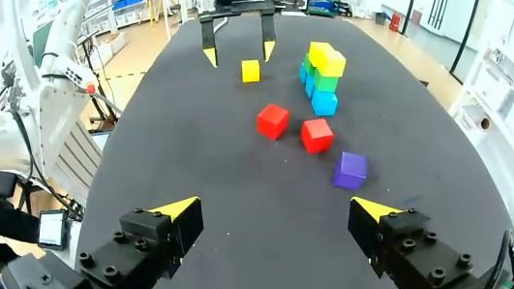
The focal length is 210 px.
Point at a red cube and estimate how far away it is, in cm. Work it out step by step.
Location: (317, 133)
Edge pixels: (313, 120), (321, 151)
Size in the image = sqrt((321 - 313)^2 + (151 - 120)^2) = 32 px
Physical size: about 4.0 cm
Depth = focal length * physical size / size in the image = 210 * 4.0 / 32 = 26.2 cm
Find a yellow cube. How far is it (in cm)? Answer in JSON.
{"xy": [250, 65], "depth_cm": 35.1}
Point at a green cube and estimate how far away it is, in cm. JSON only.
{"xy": [327, 84], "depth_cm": 29.1}
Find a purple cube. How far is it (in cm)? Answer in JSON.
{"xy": [350, 172], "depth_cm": 20.6}
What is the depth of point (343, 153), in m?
0.220
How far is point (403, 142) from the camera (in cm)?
28.1
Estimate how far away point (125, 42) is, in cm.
247.8
